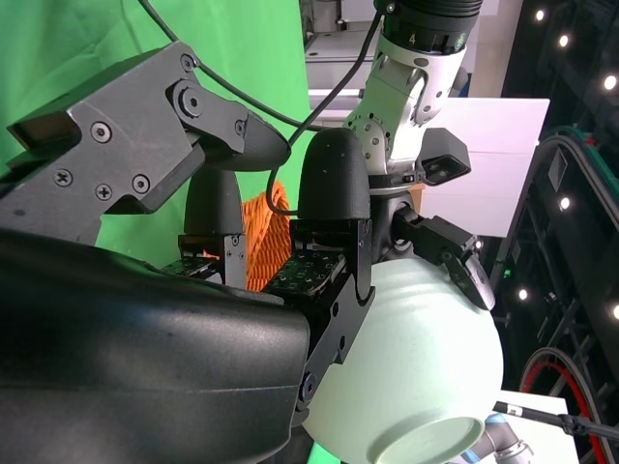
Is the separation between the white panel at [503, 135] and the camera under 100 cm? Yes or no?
no
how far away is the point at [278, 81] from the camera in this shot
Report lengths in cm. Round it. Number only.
65
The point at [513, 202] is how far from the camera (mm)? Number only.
2744
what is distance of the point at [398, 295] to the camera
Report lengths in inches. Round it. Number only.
11
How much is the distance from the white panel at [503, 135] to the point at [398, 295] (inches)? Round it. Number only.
100
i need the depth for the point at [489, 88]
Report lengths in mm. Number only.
5667
